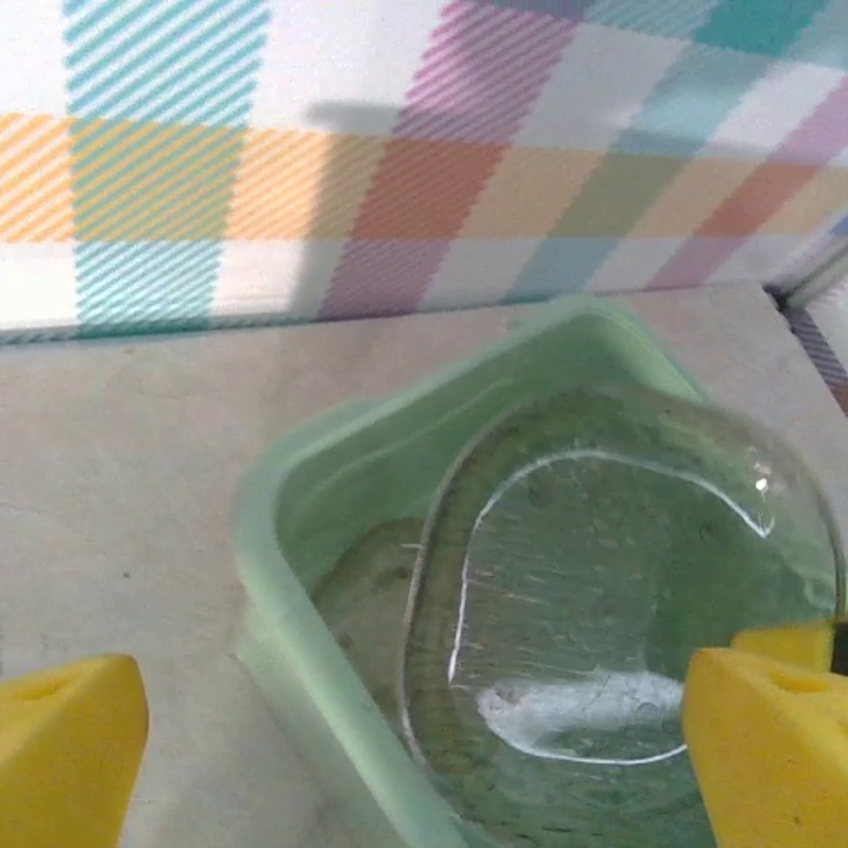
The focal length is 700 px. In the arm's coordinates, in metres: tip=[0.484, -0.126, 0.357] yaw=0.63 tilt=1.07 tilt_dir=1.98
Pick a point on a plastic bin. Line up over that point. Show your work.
Plastic bin: pixel (364, 467)
Where the gripper would land: (172, 824)
Error right in the image ≈ 0.050 m
Error up in the image ≈ 0.140 m
Image right, in the arm's axes = (cos(yaw), sin(yaw)) = (cos(0.63), sin(0.63)) = (0.808, 0.589)
Image up, in the arm's axes = (-sin(yaw), cos(yaw)) = (-0.589, 0.808)
Move = error right * image right + error up * image up = 0.050 * (0.808, 0.589) + 0.140 * (-0.589, 0.808) = (-0.042, 0.143) m
Target = tip + move = (0.484, -0.126) + (-0.042, 0.143) = (0.442, 0.017) m
Length of the move = sqrt((-0.042)^2 + 0.143^2) = 0.149 m
Lined up before the move (within 0.02 m)? 0.149 >= 0.02, so no
